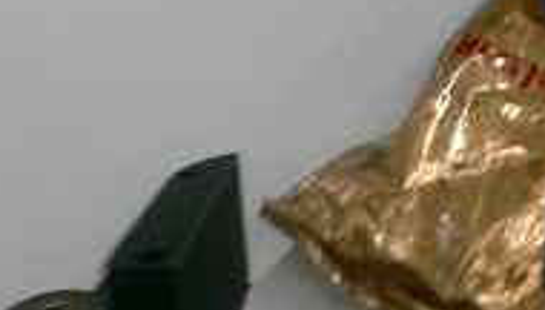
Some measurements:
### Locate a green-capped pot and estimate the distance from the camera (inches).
I can't spot any green-capped pot.

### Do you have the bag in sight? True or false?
True.

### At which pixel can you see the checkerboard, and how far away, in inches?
I can't find the checkerboard in this picture.

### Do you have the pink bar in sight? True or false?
False.

